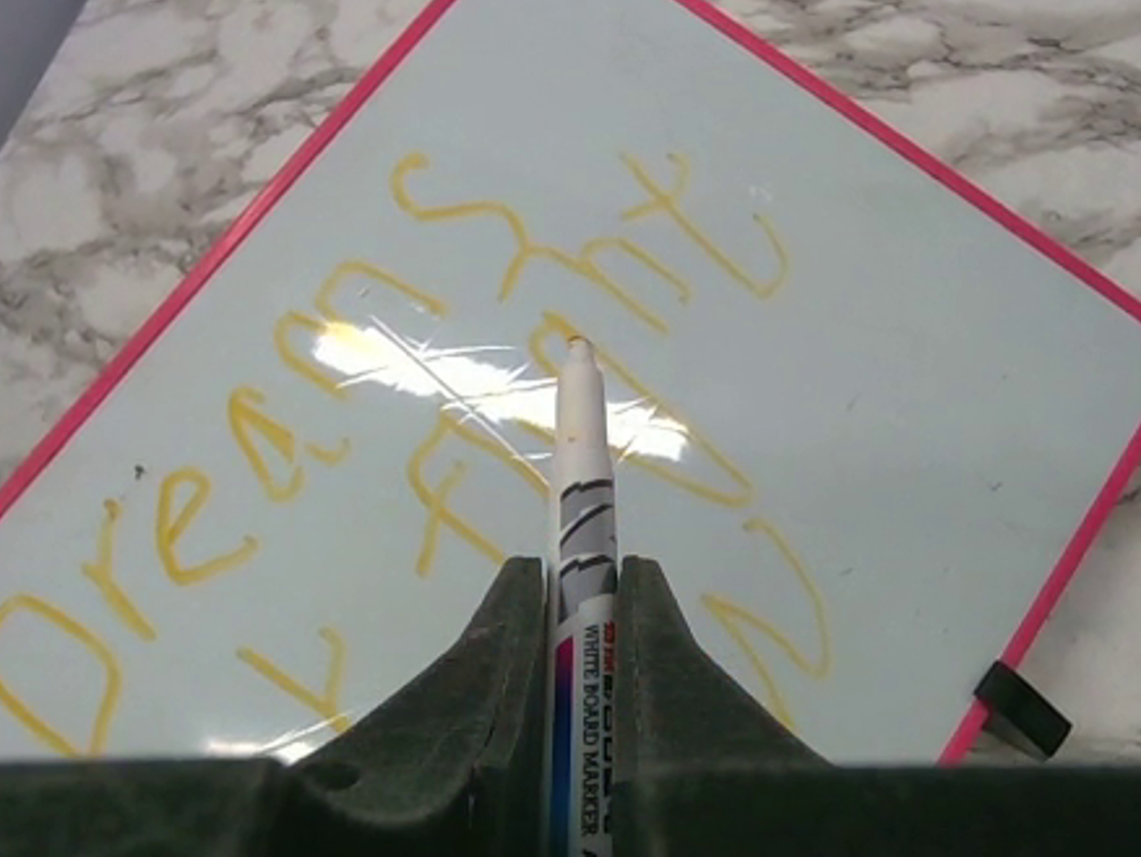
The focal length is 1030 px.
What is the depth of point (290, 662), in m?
0.30
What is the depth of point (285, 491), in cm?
30.6
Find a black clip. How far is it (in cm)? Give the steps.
Location: (1017, 709)
Edges: (980, 681), (1056, 749)
Apparent size = √((1056 - 980)² + (749 - 681)²) = 102 px
True size ≈ 3.0 cm
Distance from the camera = focal length × true size / apparent size = 1030 × 3.0 / 102 = 30.3 cm
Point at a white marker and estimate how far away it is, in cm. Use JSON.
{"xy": [582, 498], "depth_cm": 14.5}
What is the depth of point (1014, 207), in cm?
41.5
